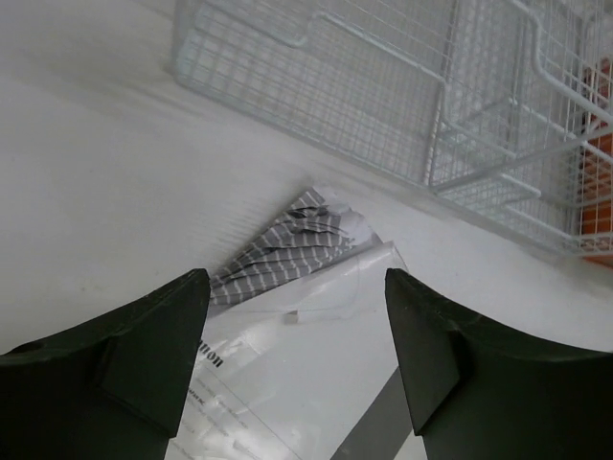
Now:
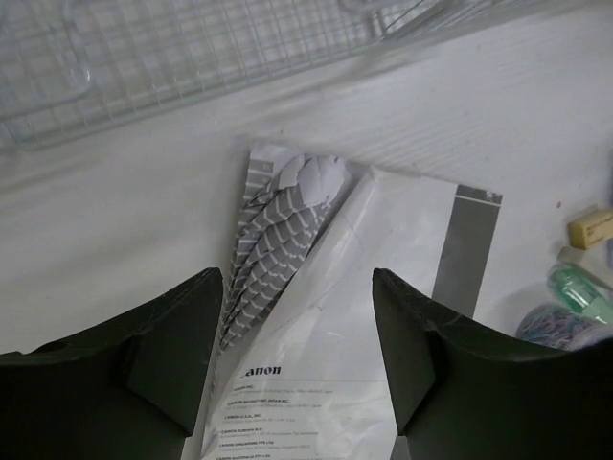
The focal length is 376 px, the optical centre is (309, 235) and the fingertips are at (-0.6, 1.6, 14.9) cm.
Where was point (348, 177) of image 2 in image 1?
[370, 242]
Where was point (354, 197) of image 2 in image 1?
[371, 252]
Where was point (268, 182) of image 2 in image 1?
[318, 205]
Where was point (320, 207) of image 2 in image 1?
[345, 241]
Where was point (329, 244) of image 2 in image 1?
[336, 271]
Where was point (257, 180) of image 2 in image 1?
[307, 202]
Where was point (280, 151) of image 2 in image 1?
[333, 197]
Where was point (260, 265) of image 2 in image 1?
[275, 253]
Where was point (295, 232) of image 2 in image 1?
[320, 244]
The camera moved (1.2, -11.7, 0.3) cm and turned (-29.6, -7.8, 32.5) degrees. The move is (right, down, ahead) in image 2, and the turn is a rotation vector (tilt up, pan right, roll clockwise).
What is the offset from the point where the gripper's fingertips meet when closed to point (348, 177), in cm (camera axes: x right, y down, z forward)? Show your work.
Match in image 1: (370, 242)
Lens distortion: small
Without the rotation = (370, 242) rotated by (29.6, 7.8, -32.5) degrees = (368, -22)
Shift in y = -22 - 177 = -199 px
Pixels from centre = -22 - 235 = -257 px
Depth = (focal length · move down - pixels from centre · move ahead) / shift = (376 · (-11.7) - (-257) · 0.3) / (-199) = (-4399.2 - (-77.1)) / (-199) = -4322.1 / (-199) = 21.7 cm
Right of the camera = (x - centre x) · depth / focal length = (348 - 309) · 21.7 / 376 = 2.3 cm
Down from the camera = (y - centre y) · depth / focal length = (177 - 235) · 21.7 / 376 = -3.3 cm
From the fingertips = (right, down, depth) - fingertips = (2.3, -3.3, 21.7) - (-0.6, 1.6, 14.9) = (2.9, -4.9, 6.8) cm
If I closed now, would that point be between the fingertips? no
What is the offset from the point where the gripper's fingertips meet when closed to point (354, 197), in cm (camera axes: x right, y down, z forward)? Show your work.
Match in image 1: (371, 252)
Lens distortion: small
Without the rotation = (371, 252) rotated by (29.6, 7.8, -32.5) degrees = (374, -11)
Shift in y = -11 - 197 = -208 px
Pixels from centre = -11 - 235 = -246 px
Depth = (focal length · move down - pixels from centre · move ahead) / shift = (376 · (-11.7) - (-246) · 0.3) / (-208) = (-4399.2 - (-73.8)) / (-208) = -4325.4 / (-208) = 20.8 cm
Right of the camera = (x - centre x) · depth / focal length = (354 - 309) · 20.8 / 376 = 2.5 cm
Down from the camera = (y - centre y) · depth / focal length = (197 - 235) · 20.8 / 376 = -2.1 cm
From the fingertips = (right, down, depth) - fingertips = (2.5, -2.1, 20.8) - (-0.6, 1.6, 14.9) = (3.1, -3.7, 5.9) cm
If I closed now, would that point be between the fingertips? no
